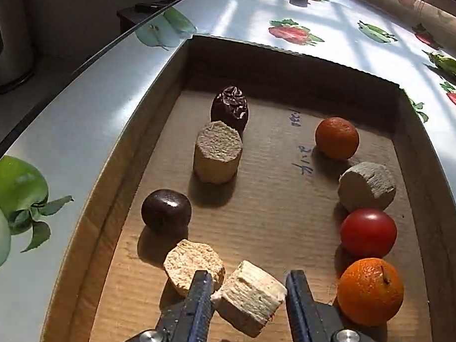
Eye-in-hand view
The width of the beige chunk near (249,298) is 21 mm.
For the beige chunk near (249,298) versus the red tomato, the deeper object is the red tomato.
